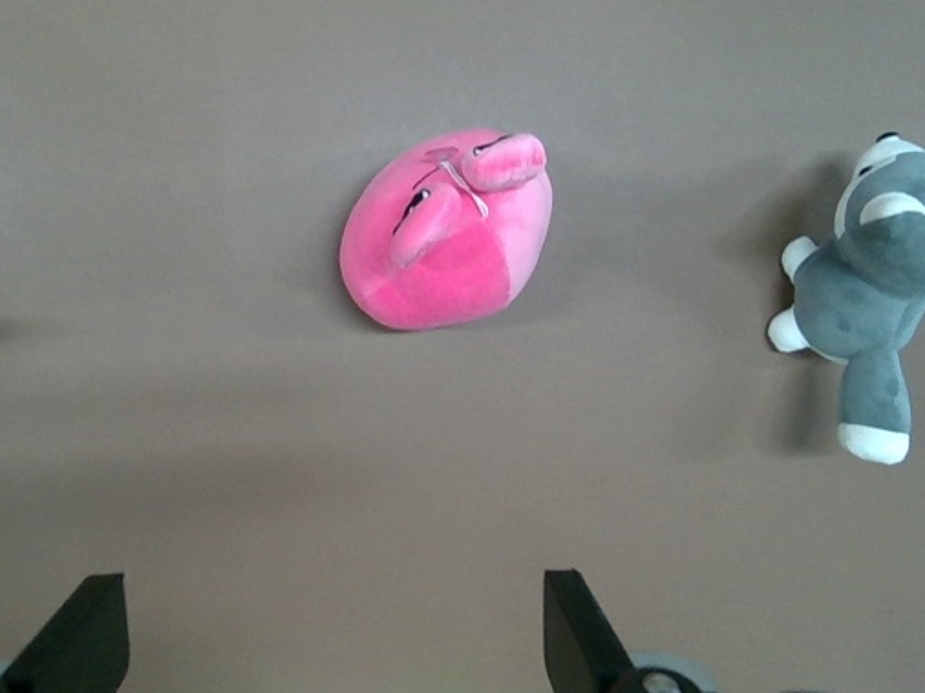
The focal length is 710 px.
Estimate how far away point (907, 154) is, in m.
0.573
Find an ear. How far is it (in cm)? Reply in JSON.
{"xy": [501, 165], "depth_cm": 47.8}
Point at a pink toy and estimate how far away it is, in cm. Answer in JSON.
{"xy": [445, 229], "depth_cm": 51.4}
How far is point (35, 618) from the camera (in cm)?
67.5
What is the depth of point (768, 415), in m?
0.702
